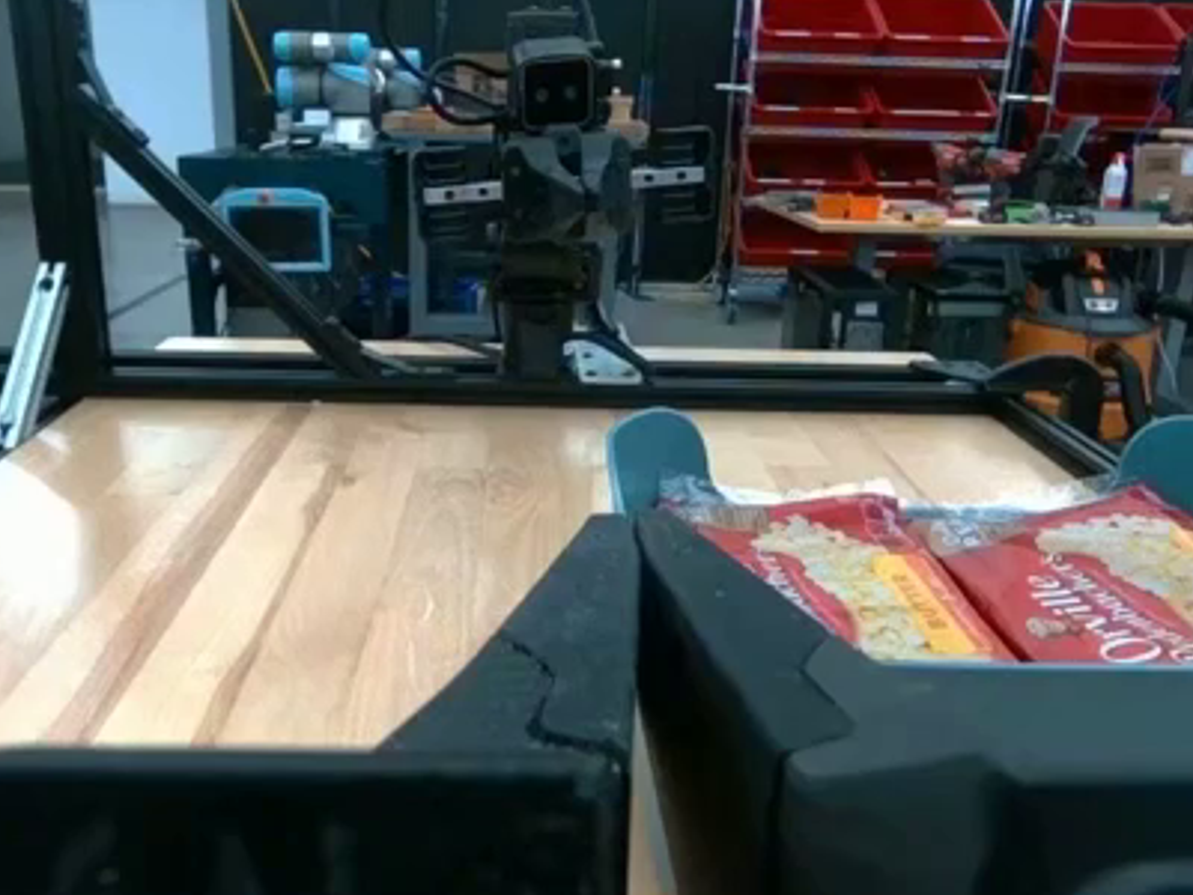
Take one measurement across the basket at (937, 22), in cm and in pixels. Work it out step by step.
Real size ~ 53.8 cm
Opposite edges: (881, 25), (1003, 25)
Apparent size = 1003 - 881 = 122 px
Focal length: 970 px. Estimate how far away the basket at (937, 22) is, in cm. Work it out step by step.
Distance from the camera = focal length * real size / apparent size = 970 * 53.8 / 122 = 427.8 cm
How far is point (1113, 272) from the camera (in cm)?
311.1
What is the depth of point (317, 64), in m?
2.85
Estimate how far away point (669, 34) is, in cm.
443.0
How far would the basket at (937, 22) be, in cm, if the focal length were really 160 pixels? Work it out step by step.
Distance from the camera = focal length * real size / apparent size = 160 * 53.8 / 122 = 70.6 cm
